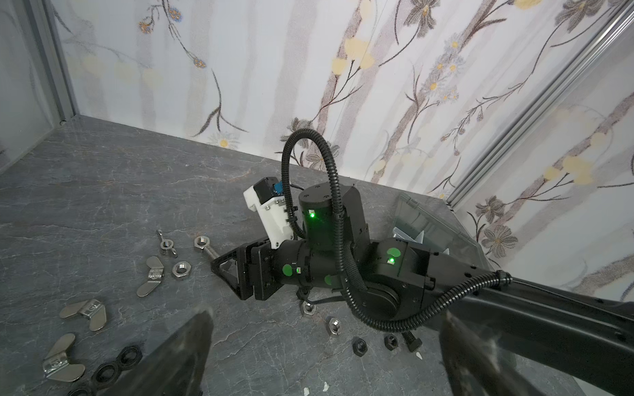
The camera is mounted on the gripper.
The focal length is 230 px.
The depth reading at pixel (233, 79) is 54 centimetres.
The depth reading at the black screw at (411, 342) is 40 centimetres.
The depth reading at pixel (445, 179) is 88 centimetres.
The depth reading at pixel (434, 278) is 22 centimetres.
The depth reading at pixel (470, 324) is 21 centimetres.
